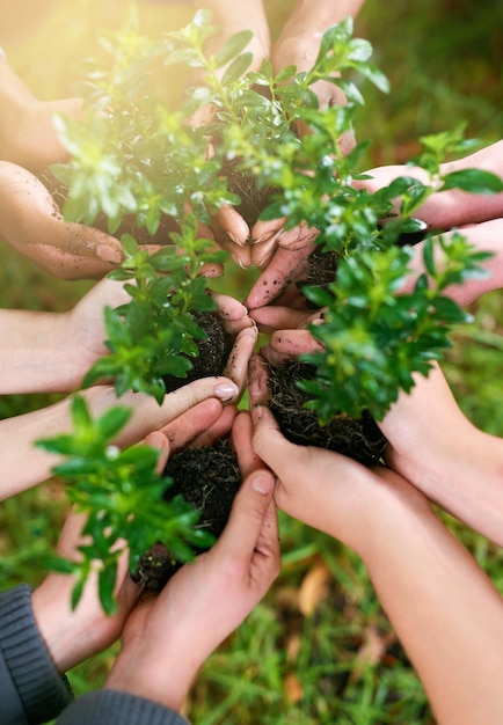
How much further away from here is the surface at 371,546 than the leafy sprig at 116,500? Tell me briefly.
128 millimeters more distance.
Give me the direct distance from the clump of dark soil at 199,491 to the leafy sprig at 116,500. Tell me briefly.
171 millimeters
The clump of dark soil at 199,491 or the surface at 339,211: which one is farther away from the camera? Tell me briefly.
Probably the clump of dark soil at 199,491.
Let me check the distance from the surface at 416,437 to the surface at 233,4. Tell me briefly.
approx 414 millimeters
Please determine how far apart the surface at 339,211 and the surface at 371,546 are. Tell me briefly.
229 millimeters
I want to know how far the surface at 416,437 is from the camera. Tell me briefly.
Roughly 649 millimeters.
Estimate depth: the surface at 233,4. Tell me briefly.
About 808 millimeters.
